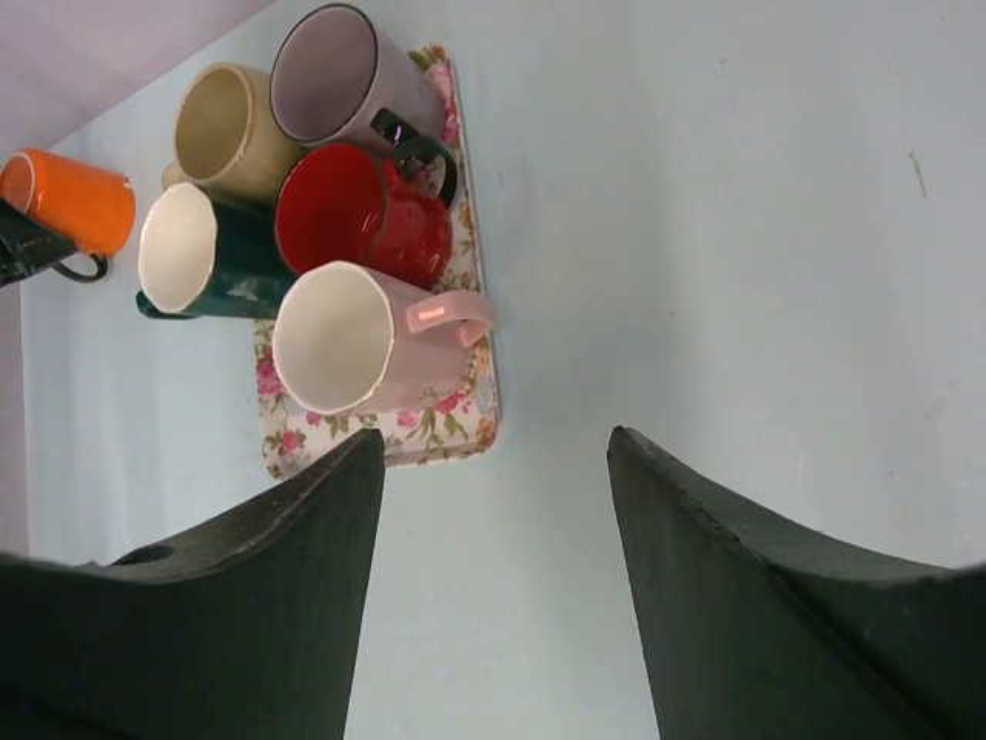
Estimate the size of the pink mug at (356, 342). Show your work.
Physical size ≈ 11.4 cm
Opposite edges: (277, 324), (466, 369)
Apparent size = sqrt((466 - 277)^2 + (369 - 324)^2) = 194 px
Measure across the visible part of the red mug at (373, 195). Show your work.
Physical size ≈ 10.9 cm
Opposite edges: (282, 185), (450, 205)
Apparent size = sqrt((450 - 282)^2 + (205 - 185)^2) = 169 px
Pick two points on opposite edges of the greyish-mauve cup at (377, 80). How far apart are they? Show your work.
Physical size ≈ 10.4 cm
Opposite edges: (274, 68), (434, 88)
Apparent size = sqrt((434 - 274)^2 + (88 - 68)^2) = 161 px
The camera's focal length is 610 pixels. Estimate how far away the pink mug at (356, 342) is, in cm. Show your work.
Distance = focal length * physical size / apparent size = 610 * 11.4 / 194 = 35.8 cm
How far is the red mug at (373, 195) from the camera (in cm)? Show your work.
Distance = focal length * physical size / apparent size = 610 * 10.9 / 169 = 39.3 cm
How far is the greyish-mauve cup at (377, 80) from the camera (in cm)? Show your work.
Distance = focal length * physical size / apparent size = 610 * 10.4 / 161 = 39.4 cm
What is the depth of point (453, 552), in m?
0.412
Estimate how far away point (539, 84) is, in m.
0.401
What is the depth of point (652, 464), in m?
0.116
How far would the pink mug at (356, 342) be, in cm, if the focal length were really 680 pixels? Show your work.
Distance = focal length * physical size / apparent size = 680 * 11.4 / 194 = 40.0 cm
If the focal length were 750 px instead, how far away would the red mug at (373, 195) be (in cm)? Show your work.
Distance = focal length * physical size / apparent size = 750 * 10.9 / 169 = 48.4 cm
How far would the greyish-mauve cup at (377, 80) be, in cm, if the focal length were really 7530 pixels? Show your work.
Distance = focal length * physical size / apparent size = 7530 * 10.4 / 161 = 486.4 cm
